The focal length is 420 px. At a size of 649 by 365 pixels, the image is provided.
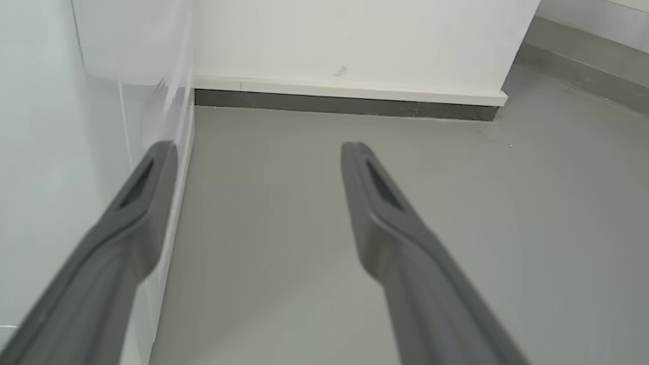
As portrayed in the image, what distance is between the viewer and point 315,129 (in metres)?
0.914

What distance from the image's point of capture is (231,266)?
631 mm

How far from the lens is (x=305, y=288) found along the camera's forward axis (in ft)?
2.054

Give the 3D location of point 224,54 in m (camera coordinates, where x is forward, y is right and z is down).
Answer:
(0.846, -0.208, -0.271)

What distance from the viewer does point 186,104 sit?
0.668 metres

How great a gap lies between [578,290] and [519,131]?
0.426m

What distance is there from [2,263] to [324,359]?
0.388 metres

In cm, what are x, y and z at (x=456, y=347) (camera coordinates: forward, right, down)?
(7.2, 2.0, 2.5)

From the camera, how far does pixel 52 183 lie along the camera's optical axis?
0.824ft

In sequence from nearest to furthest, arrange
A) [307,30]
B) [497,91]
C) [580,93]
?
1. [307,30]
2. [497,91]
3. [580,93]

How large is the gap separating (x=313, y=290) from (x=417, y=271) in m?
0.562

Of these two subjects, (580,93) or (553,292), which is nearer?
(553,292)

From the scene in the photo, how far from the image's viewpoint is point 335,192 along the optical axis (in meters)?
0.783

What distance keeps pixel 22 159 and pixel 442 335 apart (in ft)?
0.866

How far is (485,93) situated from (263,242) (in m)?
0.624

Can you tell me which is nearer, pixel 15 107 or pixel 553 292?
pixel 15 107

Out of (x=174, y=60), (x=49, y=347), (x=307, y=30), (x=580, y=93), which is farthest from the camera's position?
(x=580, y=93)

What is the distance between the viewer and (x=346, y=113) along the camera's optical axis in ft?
3.208

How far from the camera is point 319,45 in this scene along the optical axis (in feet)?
2.811

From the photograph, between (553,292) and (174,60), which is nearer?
(174,60)

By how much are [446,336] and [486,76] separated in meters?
0.982

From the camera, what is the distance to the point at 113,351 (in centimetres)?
7.0

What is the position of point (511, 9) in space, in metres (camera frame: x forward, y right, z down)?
(0.859, 0.368, -0.344)
